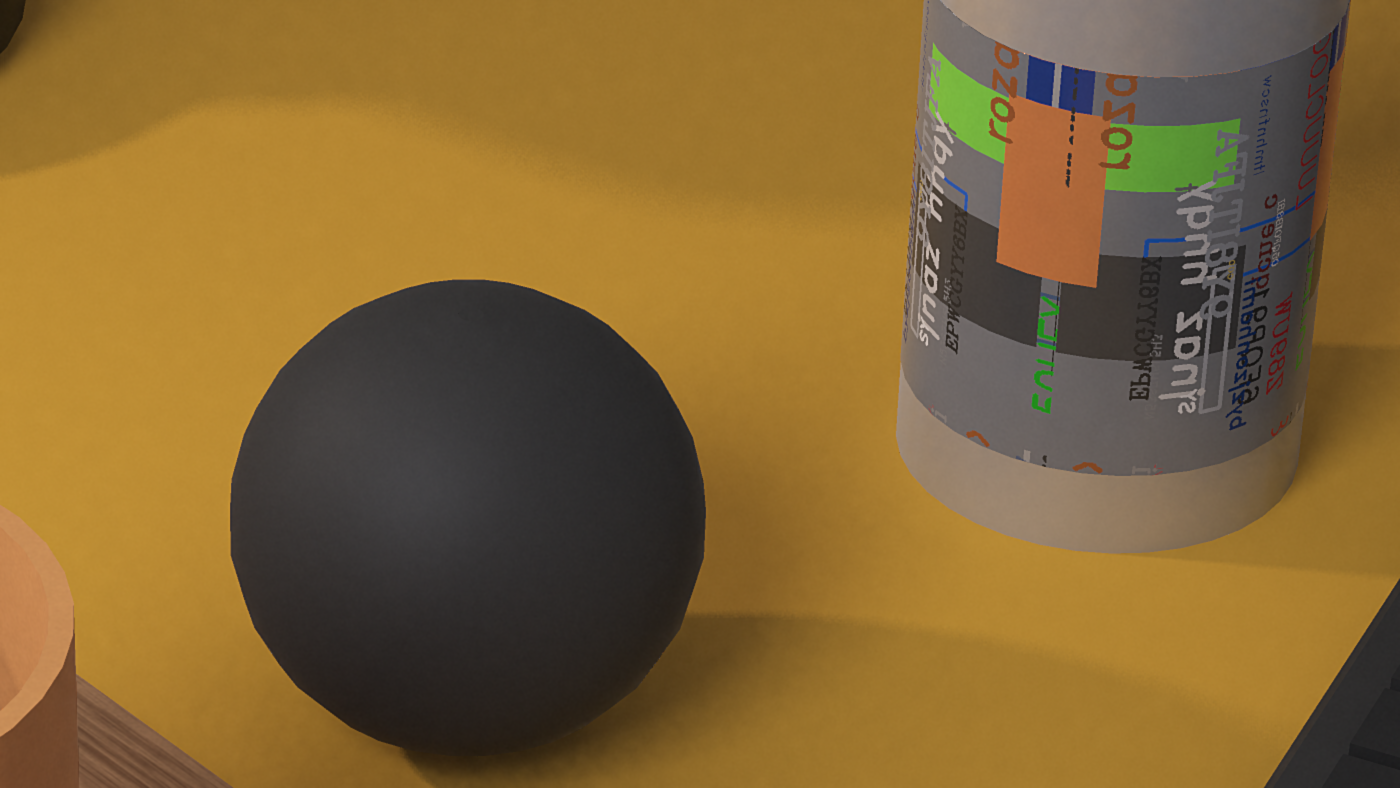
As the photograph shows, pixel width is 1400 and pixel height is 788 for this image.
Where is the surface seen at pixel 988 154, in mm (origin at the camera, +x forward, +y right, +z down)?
(848, 45, -37)

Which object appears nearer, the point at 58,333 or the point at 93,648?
the point at 93,648

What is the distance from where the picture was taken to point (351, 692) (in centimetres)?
79.4

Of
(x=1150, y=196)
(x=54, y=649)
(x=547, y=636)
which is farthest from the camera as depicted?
(x=1150, y=196)

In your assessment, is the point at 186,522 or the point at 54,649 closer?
the point at 54,649

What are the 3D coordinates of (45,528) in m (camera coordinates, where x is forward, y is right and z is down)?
(0.871, -0.105, 0.022)

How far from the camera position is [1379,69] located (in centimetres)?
101.8

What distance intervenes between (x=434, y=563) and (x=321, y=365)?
3.8cm

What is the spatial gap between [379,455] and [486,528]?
0.019 meters

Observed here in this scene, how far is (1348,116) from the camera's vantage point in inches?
39.44

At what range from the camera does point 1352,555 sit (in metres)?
0.878

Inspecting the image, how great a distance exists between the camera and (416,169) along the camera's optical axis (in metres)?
0.973

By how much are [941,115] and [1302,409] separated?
0.085 meters

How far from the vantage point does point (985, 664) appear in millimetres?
849

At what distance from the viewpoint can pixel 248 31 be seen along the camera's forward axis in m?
1.014

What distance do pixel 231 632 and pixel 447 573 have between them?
8.0 cm

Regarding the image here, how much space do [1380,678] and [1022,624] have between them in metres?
0.063

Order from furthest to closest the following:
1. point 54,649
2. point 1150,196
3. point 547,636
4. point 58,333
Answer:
point 58,333
point 1150,196
point 547,636
point 54,649

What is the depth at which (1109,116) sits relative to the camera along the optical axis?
2.735ft

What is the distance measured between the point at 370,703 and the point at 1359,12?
321 millimetres

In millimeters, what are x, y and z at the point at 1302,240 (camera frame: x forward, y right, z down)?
(862, 96, -24)

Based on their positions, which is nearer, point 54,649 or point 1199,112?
point 54,649

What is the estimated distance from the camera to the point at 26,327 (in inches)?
36.33
